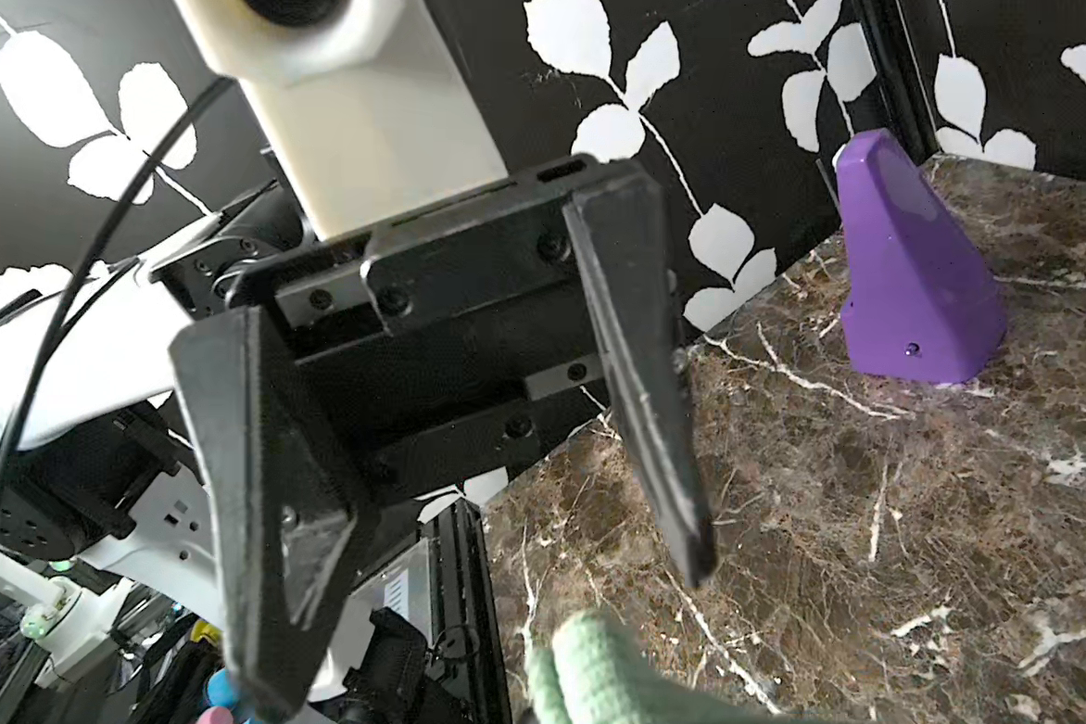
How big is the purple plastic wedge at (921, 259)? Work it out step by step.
True size ≈ 16.5 cm
Opposite edges: (918, 170), (926, 381)
Size in the image = √((926 − 918)² + (381 − 170)²) = 211 px
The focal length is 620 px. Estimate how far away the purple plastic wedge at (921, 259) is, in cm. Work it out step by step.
Distance = focal length × true size ÷ size in the image = 620 × 16.5 ÷ 211 = 48.5 cm
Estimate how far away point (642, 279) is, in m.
0.123
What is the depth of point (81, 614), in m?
1.166
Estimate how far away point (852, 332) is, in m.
0.558
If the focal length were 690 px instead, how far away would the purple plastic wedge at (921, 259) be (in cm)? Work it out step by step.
Distance = focal length × true size ÷ size in the image = 690 × 16.5 ÷ 211 = 54.0 cm
